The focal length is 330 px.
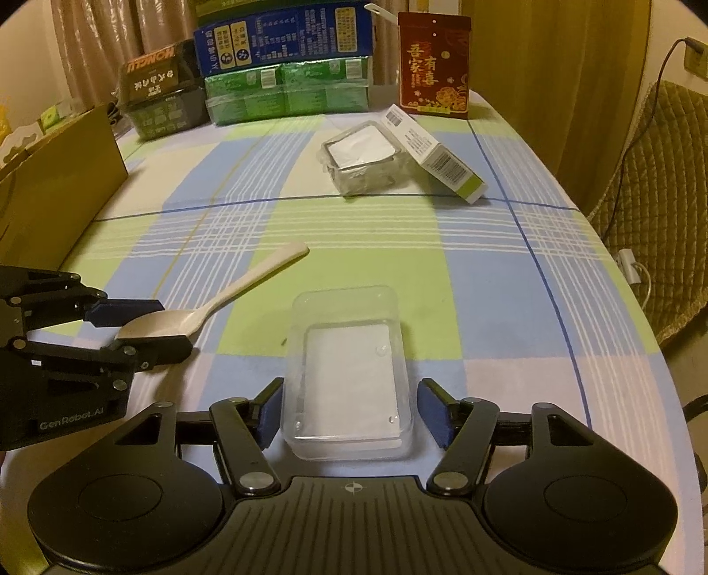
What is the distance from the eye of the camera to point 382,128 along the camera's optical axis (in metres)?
0.296

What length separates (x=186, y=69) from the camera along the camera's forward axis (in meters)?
0.401

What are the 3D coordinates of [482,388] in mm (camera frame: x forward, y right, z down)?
(168, 71, 45)

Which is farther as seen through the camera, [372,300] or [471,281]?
[471,281]

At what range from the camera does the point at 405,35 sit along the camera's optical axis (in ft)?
1.111

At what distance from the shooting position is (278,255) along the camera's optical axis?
0.249 metres

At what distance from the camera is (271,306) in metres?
0.216

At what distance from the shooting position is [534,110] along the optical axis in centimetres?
57.7

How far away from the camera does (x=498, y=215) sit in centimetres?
27.1

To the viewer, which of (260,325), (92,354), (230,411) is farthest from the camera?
(260,325)

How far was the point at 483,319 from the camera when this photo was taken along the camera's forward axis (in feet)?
0.654

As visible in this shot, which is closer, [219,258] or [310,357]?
[310,357]

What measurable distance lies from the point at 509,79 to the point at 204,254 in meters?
0.699

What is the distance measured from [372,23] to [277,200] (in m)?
0.319

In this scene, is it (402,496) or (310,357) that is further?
(310,357)

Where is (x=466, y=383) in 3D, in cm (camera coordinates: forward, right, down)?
(17.1, 6.2, 4.2)

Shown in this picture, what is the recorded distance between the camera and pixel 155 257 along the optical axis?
26.3cm

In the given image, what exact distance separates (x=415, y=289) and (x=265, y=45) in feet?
1.461

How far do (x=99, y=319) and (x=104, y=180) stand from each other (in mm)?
314

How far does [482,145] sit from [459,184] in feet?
0.547

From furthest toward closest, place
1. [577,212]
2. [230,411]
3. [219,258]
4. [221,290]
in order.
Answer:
[577,212] > [219,258] > [221,290] > [230,411]

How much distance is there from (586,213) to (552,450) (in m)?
0.975

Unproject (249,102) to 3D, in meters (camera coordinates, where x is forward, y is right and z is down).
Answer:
(0.439, -0.166, -0.326)
